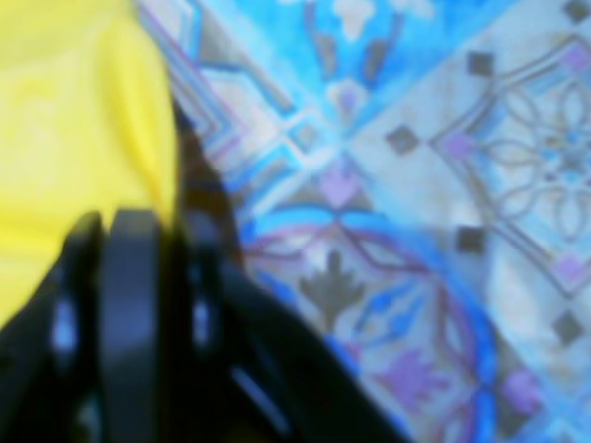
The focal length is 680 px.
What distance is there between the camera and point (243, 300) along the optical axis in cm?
9.3

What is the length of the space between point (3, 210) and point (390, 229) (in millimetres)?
105

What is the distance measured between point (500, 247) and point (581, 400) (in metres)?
0.045

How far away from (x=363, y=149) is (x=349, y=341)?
55mm

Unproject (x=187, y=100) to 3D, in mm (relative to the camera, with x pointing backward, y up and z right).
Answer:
(-197, 34, -32)

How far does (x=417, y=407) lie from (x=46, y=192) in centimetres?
11.0

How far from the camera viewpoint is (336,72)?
21.1cm

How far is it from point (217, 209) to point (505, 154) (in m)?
0.084

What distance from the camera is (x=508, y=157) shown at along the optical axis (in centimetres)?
21.4

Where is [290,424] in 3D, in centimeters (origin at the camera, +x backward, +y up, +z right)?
(-7.3, -2.2, -0.1)

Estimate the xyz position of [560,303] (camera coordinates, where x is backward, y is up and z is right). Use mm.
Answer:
(-203, -23, 70)

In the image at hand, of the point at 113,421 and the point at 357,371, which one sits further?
the point at 357,371

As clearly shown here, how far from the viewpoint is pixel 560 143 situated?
218 millimetres

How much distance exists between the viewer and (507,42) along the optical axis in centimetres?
22.6

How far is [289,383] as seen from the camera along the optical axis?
7.7cm

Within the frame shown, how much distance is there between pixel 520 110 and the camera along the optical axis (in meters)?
0.219

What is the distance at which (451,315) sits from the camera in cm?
19.5

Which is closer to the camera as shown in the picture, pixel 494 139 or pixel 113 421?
pixel 113 421

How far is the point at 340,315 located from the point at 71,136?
8.5 cm

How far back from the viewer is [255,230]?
19.0 cm
